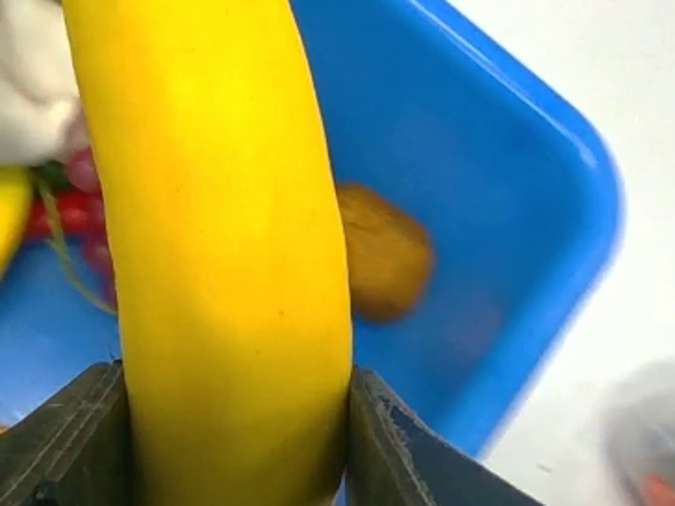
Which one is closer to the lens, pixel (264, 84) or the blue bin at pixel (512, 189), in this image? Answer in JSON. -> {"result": "pixel (264, 84)"}
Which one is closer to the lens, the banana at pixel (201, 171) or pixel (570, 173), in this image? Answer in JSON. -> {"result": "banana at pixel (201, 171)"}
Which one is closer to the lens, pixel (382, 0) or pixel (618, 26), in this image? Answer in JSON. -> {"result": "pixel (382, 0)"}
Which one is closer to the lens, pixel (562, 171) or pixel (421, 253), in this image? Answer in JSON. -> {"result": "pixel (562, 171)"}
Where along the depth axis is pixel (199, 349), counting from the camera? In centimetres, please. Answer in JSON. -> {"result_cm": 11.6}
